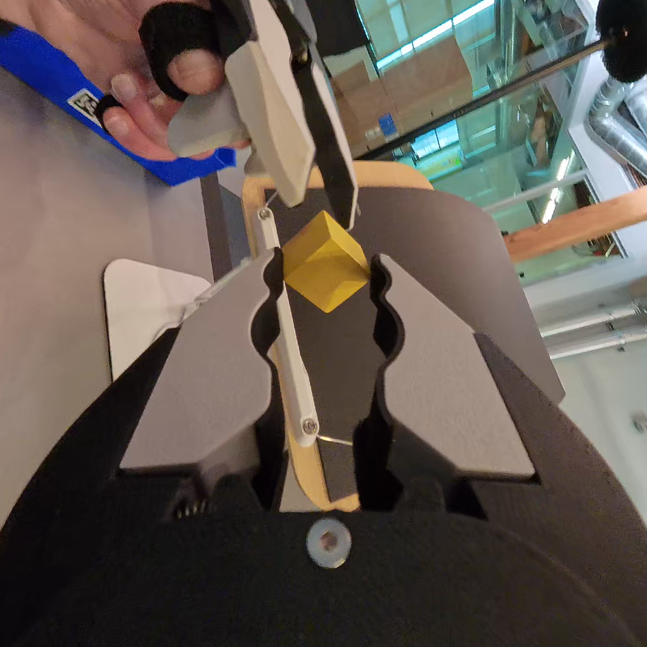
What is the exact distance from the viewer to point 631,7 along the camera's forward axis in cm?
128.1

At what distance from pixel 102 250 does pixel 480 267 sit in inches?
17.07

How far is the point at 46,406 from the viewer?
0.295 metres

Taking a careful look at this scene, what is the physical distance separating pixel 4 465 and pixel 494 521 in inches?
12.86

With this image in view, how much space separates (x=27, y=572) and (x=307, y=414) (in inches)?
9.64

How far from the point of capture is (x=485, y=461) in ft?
0.217

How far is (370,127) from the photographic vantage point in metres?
3.534

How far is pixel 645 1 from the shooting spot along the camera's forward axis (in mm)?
1216

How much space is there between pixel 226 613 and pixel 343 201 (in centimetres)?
17.0

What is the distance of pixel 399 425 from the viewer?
0.236 ft

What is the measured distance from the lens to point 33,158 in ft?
1.091

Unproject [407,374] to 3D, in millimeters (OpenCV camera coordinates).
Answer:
(19, 11, 82)

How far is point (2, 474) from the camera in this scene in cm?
26.1

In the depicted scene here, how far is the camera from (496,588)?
0.160 ft

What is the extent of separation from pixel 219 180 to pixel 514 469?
65.4 centimetres

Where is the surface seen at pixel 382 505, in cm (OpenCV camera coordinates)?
(4.7, 14.2, 30.3)

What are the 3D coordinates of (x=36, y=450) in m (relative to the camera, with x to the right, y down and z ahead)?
(-0.211, 0.092, 0.282)

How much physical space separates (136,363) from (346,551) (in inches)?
2.33
